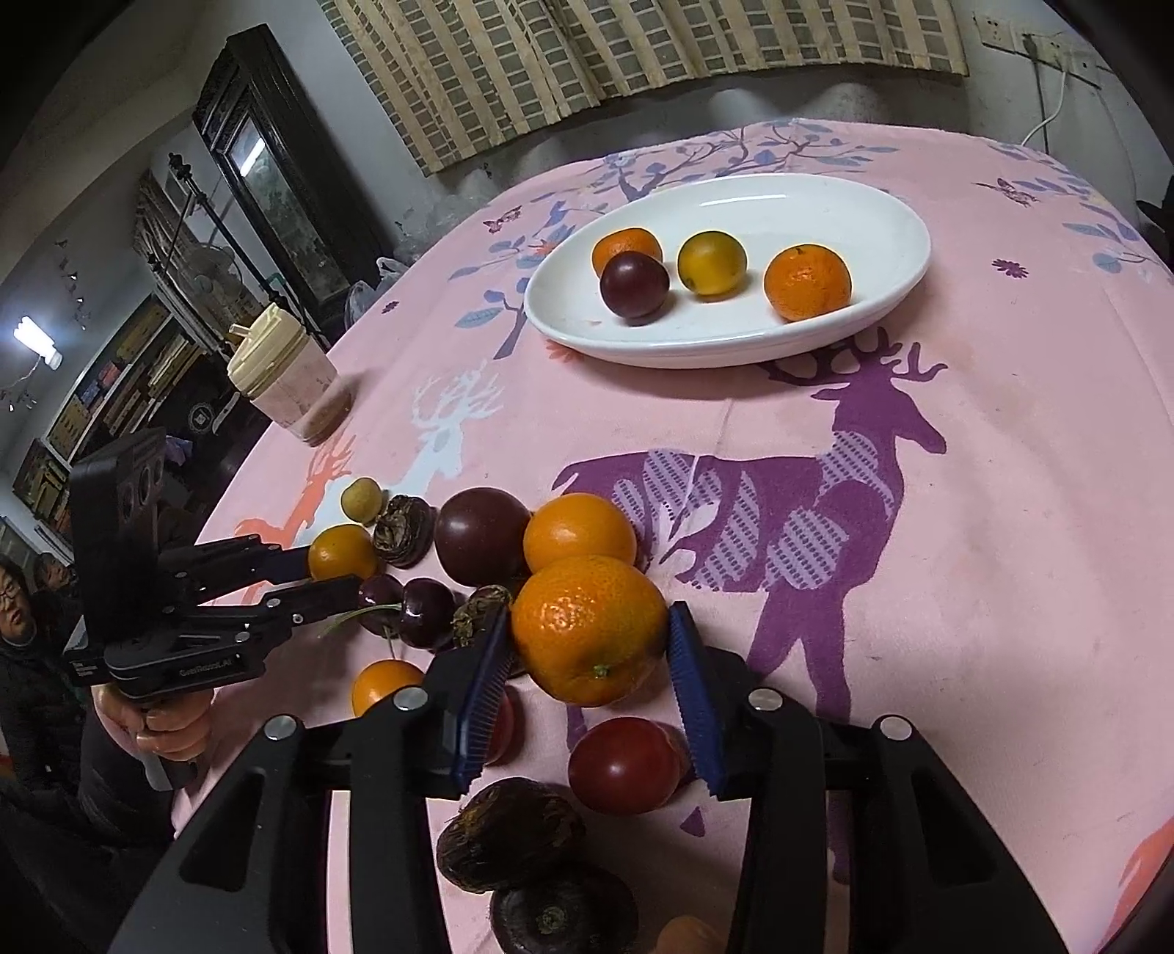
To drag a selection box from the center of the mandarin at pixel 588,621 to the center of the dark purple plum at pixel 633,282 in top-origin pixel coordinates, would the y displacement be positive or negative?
negative
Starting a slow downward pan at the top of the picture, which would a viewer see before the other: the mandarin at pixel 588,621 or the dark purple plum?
the dark purple plum
